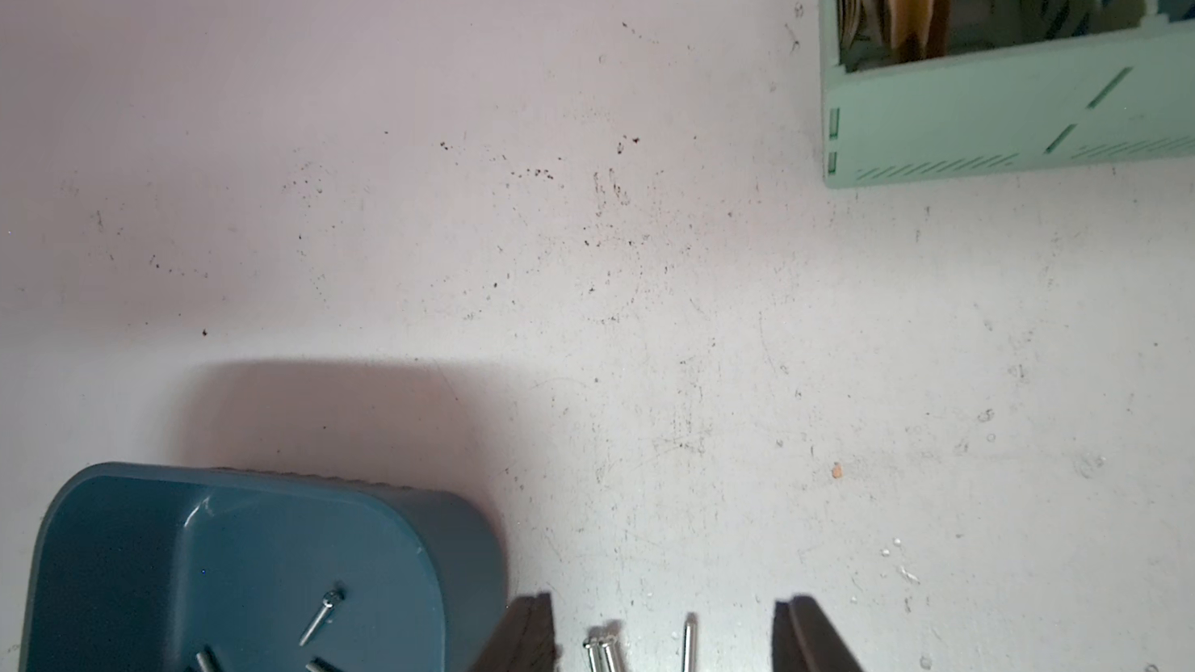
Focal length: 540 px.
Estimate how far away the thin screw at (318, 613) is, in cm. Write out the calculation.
Physical span ≈ 3.5 cm
Edge pixels: (300, 637), (339, 589)
Span in pixels = √((339 - 300)² + (637 - 589)²) = 62 px
Depth = focal length × physical span / span in pixels = 540 × 3.5 / 62 = 30.5 cm
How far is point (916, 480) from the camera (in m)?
0.233
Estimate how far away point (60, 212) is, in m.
0.390
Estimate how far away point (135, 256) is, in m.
0.366
